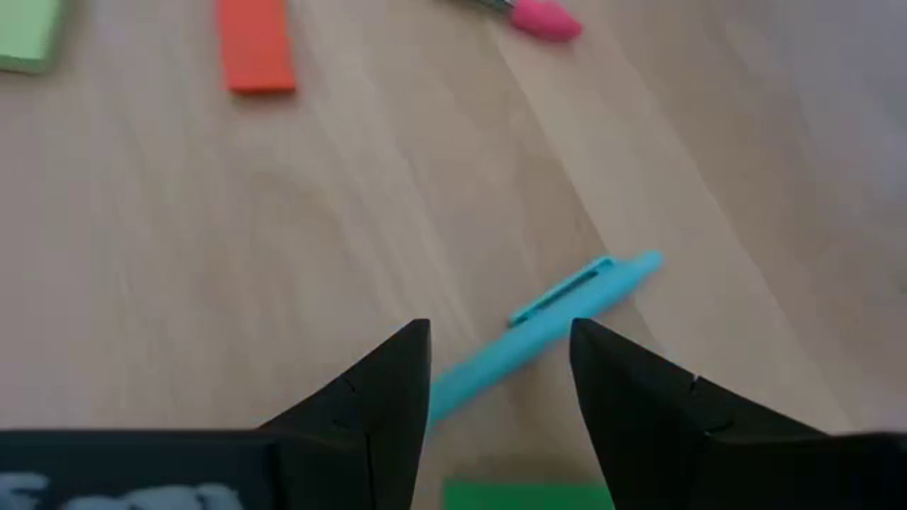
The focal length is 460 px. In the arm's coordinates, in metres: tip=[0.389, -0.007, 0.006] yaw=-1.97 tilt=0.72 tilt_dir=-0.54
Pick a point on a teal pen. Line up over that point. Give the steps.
Teal pen: at (546, 333)
Where the gripper would land: (485, 346)
Error right in the image ≈ 0.017 m
Error up in the image ≈ 0.004 m
Image right, in the arm's axes = (cos(yaw), sin(yaw)) = (cos(-1.97), sin(-1.97)) = (-0.389, -0.921)
Image up, in the arm's axes = (-sin(yaw), cos(yaw)) = (0.921, -0.389)
Move = error right · image right + error up · image up = 0.017 · (-0.389, -0.921) + 0.004 · (0.921, -0.389) = (-0.003, -0.017) m
New position = tip + move = (0.389, -0.007) + (-0.003, -0.017) = (0.386, -0.024) m
Length of the move = √((-0.003)² + (-0.017)²) = 0.017 m
Lined up before the move (within 0.02 m)? 0.017 < 0.02, so yes
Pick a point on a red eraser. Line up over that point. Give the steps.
Red eraser: at (257, 47)
Where the gripper would land: (485, 346)
Error right in the image ≈ -0.071 m
Error up in the image ≈ 0.089 m
Image right, in the arm's axes = (cos(yaw), sin(yaw)) = (cos(-1.97), sin(-1.97)) = (-0.389, -0.921)
Image up, in the arm's axes = (-sin(yaw), cos(yaw)) = (0.921, -0.389)
Move = error right · image right + error up · image up = -0.071 · (-0.389, -0.921) + 0.089 · (0.921, -0.389) = (0.110, 0.031) m
New position = tip + move = (0.389, -0.007) + (0.110, 0.031) = (0.499, 0.024) m
Length of the move = √(0.110² + 0.031²) = 0.114 m
Lined up before the move (within 0.02 m)? 0.114 ≥ 0.02, so no
